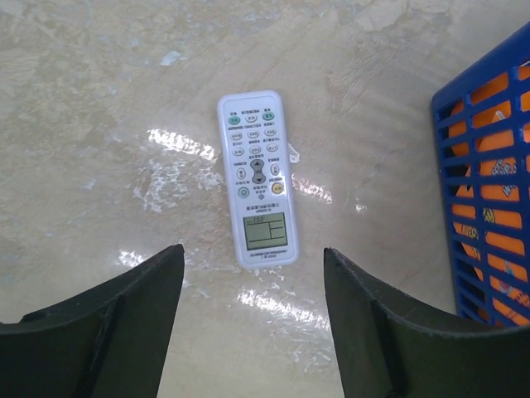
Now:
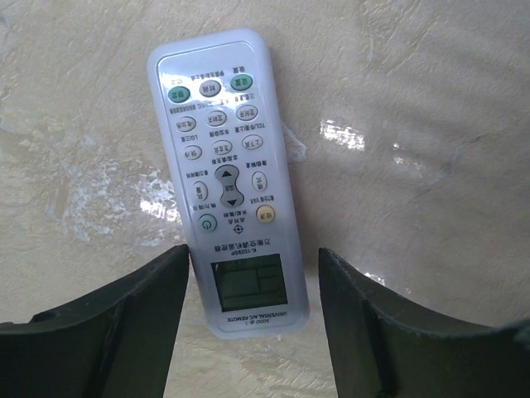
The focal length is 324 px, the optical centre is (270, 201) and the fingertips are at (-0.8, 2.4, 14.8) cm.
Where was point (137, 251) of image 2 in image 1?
[193, 218]
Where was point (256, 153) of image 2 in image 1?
[274, 153]
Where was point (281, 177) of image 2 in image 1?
[287, 167]
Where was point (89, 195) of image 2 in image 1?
[164, 181]
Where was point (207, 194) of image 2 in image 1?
[245, 175]
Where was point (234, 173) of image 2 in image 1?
[261, 164]
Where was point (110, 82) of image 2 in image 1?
[186, 114]
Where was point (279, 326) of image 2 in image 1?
[281, 259]
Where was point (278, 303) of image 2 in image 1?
[282, 245]
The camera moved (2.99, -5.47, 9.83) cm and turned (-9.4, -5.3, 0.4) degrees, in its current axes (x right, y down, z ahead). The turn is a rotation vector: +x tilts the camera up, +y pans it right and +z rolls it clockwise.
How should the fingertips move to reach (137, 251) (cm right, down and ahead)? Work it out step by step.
Match in image 1: (193, 218)
Lens distortion: small
With the camera's turn undone = (193, 218) rotated by (9.4, 5.3, -0.4) degrees = (224, 165)
Parallax in x = 224 − 137 = 87 px
Pixels from centre = 224 − 270 = -46 px
Depth = (focal length × move right − pixels from centre × move ahead) / parallax = (324 × 2.99 − (-46) × 9.83) / 87 = (968.76 − (-452.18)) / 87 = 1420.94 / 87 = 16.3 cm
Right of the camera = (x − centre x) × depth / focal length = (137 − 270) × 16.3 / 324 = -6.7 cm
Down from the camera = (y − centre y) × depth / focal length = (251 − 201) × 16.3 / 324 = 2.5 cm
From the fingertips = (right, down, depth) − fingertips = (-6.7, 2.5, 16.3) − (-0.8, 2.4, 14.8) = (-5.9, 0.1, 1.5) cm
Between the fingers? no
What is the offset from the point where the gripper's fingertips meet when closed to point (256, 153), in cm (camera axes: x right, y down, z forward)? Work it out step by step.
Match in image 1: (274, 153)
Lens distortion: small
With the camera's turn undone = (274, 153) rotated by (9.4, 5.3, -0.4) degrees = (304, 96)
Parallax in y = 96 − 153 = -57 px
Pixels from centre = 96 − 201 = -105 px
Depth = (focal length × move down − pixels from centre × move ahead) / parallax = (324 × (-5.47) − (-105) × 9.83) / (-57) = (-1772.28 − (-1032.15)) / (-57) = -740.13 / (-57) = 13.0 cm
Right of the camera = (x − centre x) × depth / focal length = (256 − 270) × 13.0 / 324 = -0.6 cm
Down from the camera = (y − centre y) × depth / focal length = (153 − 201) × 13.0 / 324 = -1.9 cm
From the fingertips = (right, down, depth) − fingertips = (-0.6, -1.9, 13.0) − (-0.8, 2.4, 14.8) = (0.2, -4.3, -1.8) cm
Between the fingers? no
